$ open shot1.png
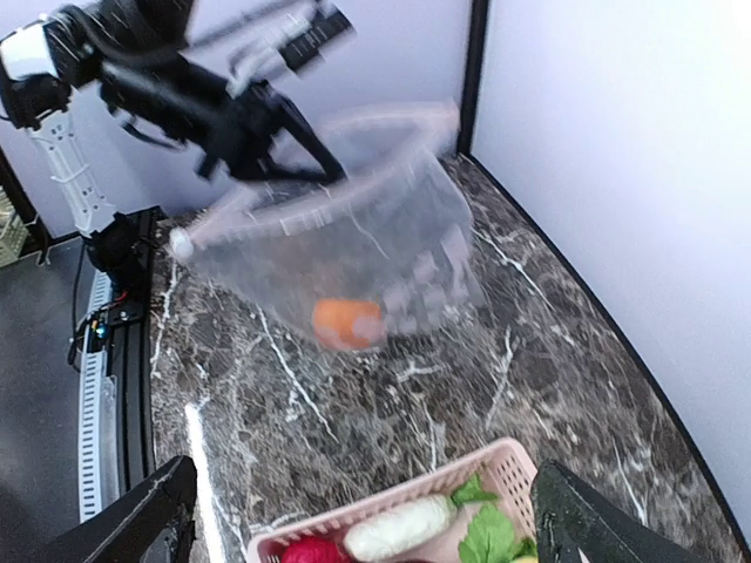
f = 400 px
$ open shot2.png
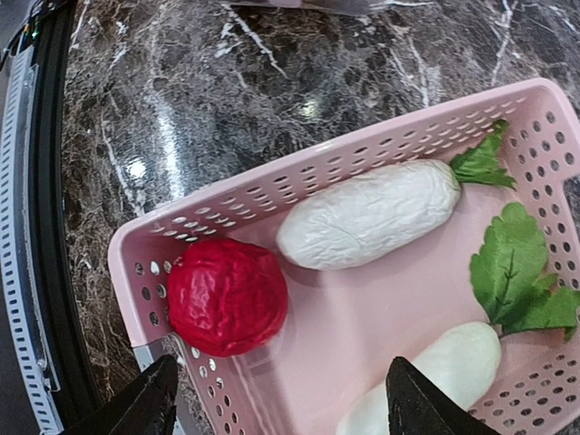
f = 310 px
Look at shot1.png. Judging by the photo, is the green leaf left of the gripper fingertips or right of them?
right
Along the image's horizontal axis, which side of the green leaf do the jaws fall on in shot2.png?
left
